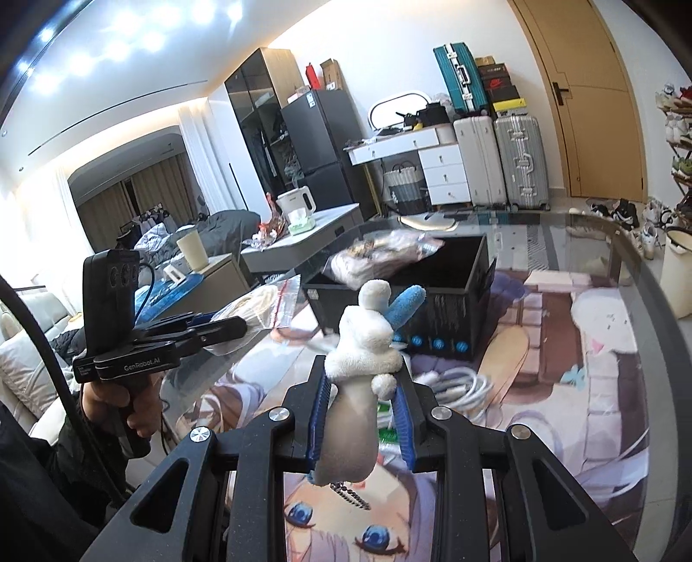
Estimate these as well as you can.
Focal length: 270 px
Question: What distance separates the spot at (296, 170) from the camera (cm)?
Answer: 265 centimetres.

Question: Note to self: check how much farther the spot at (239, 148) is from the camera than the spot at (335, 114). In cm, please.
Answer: 67 centimetres.

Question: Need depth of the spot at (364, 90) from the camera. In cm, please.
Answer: 208 centimetres.

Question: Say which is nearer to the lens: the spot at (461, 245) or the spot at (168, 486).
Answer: The spot at (168, 486).

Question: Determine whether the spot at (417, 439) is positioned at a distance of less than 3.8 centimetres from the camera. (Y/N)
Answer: N.

